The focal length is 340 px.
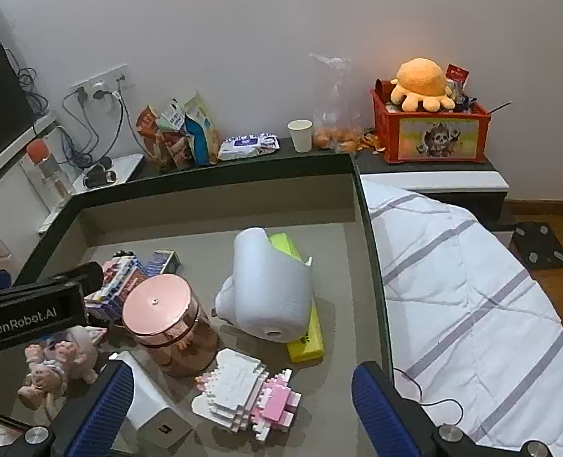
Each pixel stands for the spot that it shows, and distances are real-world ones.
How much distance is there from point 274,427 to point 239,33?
3.476 feet

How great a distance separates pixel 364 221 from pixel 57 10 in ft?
4.137

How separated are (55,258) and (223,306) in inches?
7.85

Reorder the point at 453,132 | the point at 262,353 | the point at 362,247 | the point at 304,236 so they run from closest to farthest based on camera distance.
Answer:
1. the point at 262,353
2. the point at 362,247
3. the point at 304,236
4. the point at 453,132

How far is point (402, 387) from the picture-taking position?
17.7cm

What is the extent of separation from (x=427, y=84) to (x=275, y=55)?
462mm

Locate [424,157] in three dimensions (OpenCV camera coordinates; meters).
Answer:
(0.422, -0.217, 0.933)

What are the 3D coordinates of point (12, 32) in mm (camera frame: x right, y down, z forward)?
(-956, -801, 829)

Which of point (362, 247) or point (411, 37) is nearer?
point (362, 247)

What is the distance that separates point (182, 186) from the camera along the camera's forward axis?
29.9 cm

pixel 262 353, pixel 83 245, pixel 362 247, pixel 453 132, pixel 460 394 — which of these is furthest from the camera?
pixel 453 132

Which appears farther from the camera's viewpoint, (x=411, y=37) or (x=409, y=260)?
(x=411, y=37)

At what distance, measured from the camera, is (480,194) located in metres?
0.856

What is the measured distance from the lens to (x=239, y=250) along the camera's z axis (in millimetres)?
191

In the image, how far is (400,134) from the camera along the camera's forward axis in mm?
899

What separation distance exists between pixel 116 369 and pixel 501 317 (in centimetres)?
23.4

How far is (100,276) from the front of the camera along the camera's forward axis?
0.619 feet

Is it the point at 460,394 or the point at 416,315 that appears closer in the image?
the point at 460,394

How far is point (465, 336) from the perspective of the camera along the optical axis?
7.63 inches

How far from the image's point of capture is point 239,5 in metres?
0.875

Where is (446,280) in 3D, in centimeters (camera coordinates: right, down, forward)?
(12.3, 3.4, 23.1)

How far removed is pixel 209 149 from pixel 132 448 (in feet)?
3.230

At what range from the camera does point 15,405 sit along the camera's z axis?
0.609ft
